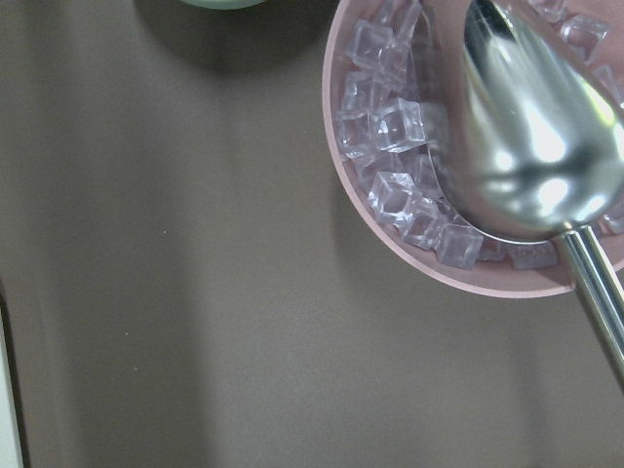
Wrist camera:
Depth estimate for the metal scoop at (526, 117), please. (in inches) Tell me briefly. About 8.5 inches.
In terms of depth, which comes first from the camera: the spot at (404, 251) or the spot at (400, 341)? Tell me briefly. The nearer one is the spot at (404, 251).
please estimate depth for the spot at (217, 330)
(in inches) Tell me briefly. Estimated at 12.4 inches.
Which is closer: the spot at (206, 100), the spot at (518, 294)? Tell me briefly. Pretty sure it's the spot at (518, 294).
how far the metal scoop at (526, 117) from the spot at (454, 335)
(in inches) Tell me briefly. ~6.7 inches
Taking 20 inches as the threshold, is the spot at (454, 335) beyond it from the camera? no
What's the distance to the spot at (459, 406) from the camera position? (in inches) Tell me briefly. About 13.0 inches.
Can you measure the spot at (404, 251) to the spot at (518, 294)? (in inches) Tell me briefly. Somewhere around 2.5 inches.
